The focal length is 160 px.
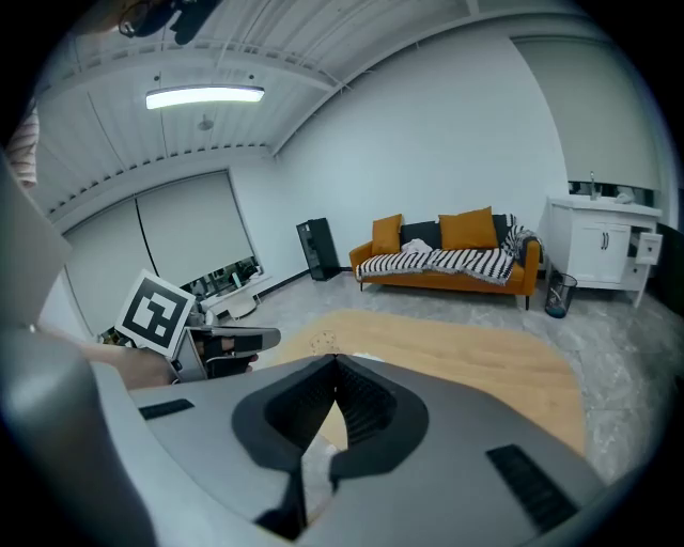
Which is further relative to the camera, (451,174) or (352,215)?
(352,215)

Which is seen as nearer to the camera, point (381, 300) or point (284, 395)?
point (284, 395)

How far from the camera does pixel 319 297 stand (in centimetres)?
220.6

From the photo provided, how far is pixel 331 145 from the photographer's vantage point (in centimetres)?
196.6

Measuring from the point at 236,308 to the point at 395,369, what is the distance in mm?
2679

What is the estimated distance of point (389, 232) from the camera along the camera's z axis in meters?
1.800

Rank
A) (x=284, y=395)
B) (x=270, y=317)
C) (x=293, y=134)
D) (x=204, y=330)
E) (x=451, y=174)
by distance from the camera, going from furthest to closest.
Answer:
(x=293, y=134), (x=270, y=317), (x=451, y=174), (x=204, y=330), (x=284, y=395)

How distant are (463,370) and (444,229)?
1.447 meters

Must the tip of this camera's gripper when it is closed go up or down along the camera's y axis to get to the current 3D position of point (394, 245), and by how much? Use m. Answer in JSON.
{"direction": "up", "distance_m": 0.414}

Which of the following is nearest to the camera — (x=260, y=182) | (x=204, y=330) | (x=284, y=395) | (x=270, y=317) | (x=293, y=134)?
(x=284, y=395)

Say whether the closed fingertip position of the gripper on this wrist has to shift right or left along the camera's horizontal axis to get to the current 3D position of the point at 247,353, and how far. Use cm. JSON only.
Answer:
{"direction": "left", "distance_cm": 10.3}

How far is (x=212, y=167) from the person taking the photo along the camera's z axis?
81.17 inches

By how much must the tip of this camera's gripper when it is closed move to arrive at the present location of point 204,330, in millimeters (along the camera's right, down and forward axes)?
(-133, 3, 31)

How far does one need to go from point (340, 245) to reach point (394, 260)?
132.7 centimetres

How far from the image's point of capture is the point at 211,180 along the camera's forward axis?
2.200 m

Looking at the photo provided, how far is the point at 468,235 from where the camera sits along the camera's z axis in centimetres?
120.4

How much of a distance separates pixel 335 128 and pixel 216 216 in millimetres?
2412

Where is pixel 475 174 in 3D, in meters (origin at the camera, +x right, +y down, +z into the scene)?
(1.300, -0.975, 1.105)

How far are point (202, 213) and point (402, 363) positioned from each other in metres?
3.378

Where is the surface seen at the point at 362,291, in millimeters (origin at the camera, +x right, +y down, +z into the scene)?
(309, 172, 1986)

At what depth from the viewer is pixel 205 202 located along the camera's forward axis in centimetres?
221.2

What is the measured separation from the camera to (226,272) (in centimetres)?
259.4

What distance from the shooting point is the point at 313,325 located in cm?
75.7

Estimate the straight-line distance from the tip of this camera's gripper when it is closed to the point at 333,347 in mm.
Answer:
444

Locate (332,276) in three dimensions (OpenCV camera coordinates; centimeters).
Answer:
(-8.9, -2.0, 284.1)

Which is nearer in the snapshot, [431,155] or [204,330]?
[204,330]

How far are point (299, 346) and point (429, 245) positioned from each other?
159.3 centimetres
